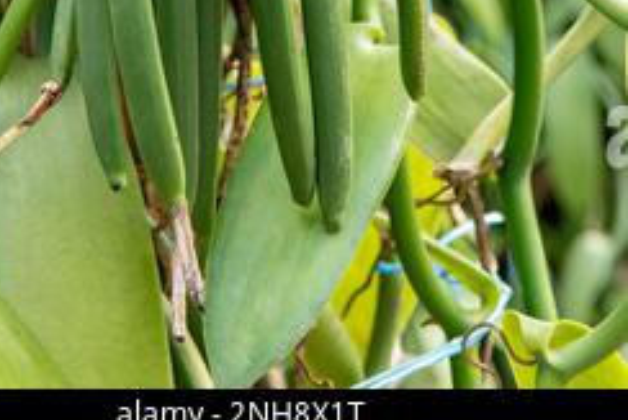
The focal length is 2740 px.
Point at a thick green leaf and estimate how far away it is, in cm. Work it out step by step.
Pixel: (294, 238)
Edge pixels: (214, 377), (395, 52)
Span in the image = √((395 − 214)² + (377 − 52)²) = 372 px
Real span ≈ 11.1 cm
Distance from the camera = focal length × real span / span in the image = 2740 × 11.1 / 372 = 81.8 cm
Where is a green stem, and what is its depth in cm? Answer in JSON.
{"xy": [526, 122], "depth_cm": 97.0}
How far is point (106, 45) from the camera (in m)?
0.77
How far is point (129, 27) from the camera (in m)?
0.75
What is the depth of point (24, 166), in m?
0.87
